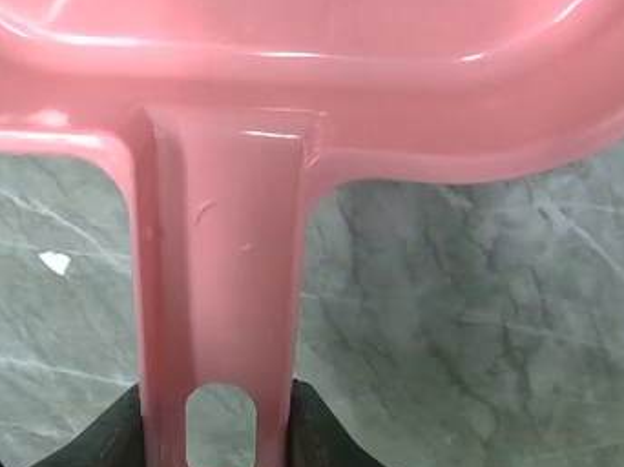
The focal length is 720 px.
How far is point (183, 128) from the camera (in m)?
0.10
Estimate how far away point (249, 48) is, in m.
0.12
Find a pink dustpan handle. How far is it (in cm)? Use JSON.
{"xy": [218, 208], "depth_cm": 10.7}
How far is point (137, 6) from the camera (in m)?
0.12
